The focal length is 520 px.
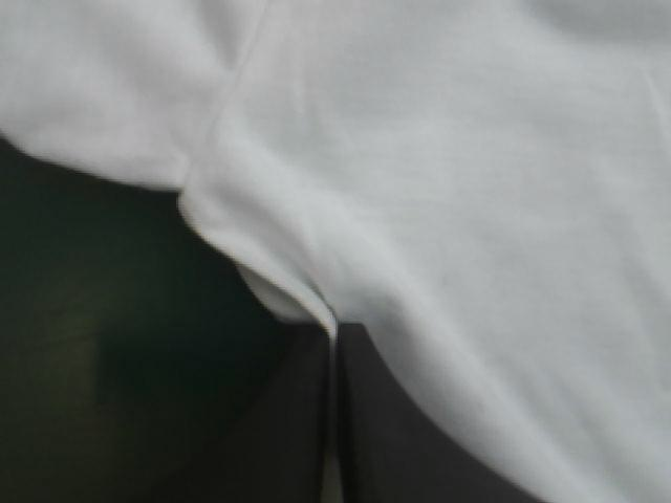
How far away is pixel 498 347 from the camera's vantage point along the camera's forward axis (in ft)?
0.39

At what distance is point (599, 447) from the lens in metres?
0.12

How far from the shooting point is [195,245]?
0.12 m

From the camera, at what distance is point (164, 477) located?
11.6 centimetres

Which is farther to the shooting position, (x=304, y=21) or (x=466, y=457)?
(x=304, y=21)

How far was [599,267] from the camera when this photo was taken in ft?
0.40

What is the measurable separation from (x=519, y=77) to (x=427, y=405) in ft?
0.25

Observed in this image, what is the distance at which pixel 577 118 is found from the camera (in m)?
0.12

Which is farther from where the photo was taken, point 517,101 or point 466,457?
point 517,101

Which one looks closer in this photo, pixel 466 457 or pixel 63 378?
pixel 466 457

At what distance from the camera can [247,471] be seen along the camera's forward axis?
0.07 metres

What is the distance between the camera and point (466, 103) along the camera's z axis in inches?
4.75

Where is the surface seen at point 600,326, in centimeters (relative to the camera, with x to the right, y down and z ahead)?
(6.3, 2.4, 12.3)

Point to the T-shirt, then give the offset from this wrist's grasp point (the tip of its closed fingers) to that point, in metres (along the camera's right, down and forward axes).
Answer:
[472, 157], offset (0.031, -0.047, 0.000)

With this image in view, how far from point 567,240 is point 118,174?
0.10 metres

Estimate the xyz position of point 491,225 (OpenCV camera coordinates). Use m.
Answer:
(0.037, 0.000, 0.120)

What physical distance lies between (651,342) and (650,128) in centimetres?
5.0

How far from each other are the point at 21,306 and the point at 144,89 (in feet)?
0.18
